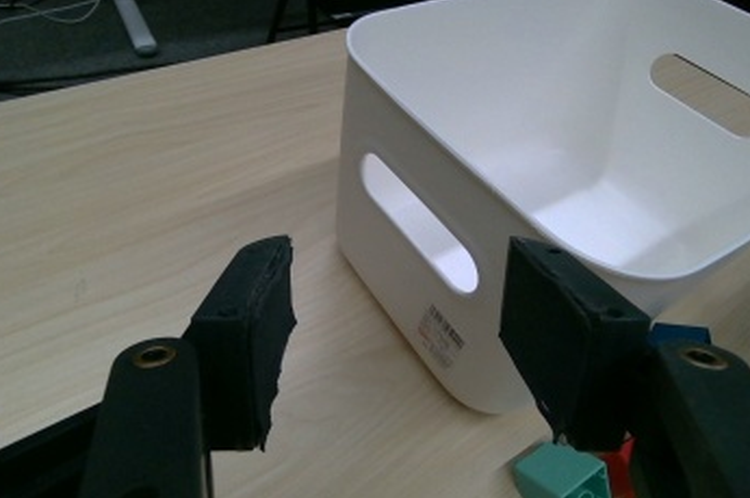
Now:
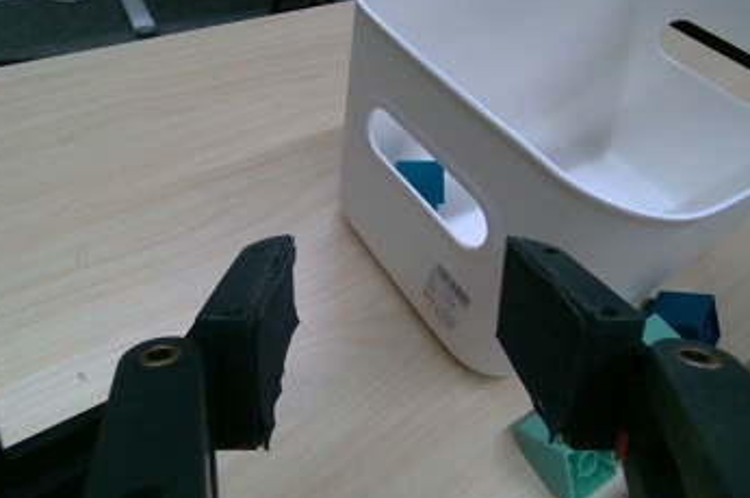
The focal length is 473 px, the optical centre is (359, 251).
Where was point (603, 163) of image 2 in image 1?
[597, 190]
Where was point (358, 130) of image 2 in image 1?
[352, 172]
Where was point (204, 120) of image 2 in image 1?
[202, 152]
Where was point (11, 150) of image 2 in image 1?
[12, 186]
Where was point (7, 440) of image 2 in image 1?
hidden
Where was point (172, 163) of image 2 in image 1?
[170, 197]
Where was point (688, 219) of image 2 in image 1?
[672, 278]
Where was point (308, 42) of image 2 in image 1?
[305, 71]
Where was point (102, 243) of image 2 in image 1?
[101, 280]
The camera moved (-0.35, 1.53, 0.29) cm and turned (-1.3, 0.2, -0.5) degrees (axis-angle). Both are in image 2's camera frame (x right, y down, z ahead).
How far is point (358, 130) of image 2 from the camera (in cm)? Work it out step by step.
Same point in image 1: (352, 172)
Lens distortion: small
With the camera's turn undone = (352, 172) rotated by (1.3, -0.2, 0.5) degrees = (351, 161)
Parallax in y = 161 - 130 = 31 px
Pixels from centre = 161 - 251 = -90 px
Depth = (focal length * move down - pixels from centre * move ahead) / parallax = (473 * 1.53 - (-90) * 0.29) / 31 = (723.69 - (-26.1)) / 31 = 749.79 / 31 = 24.2 cm
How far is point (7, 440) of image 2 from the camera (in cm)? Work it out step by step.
Same point in image 1: hidden, so can't triangulate
Depth by eye: about 21.6 cm
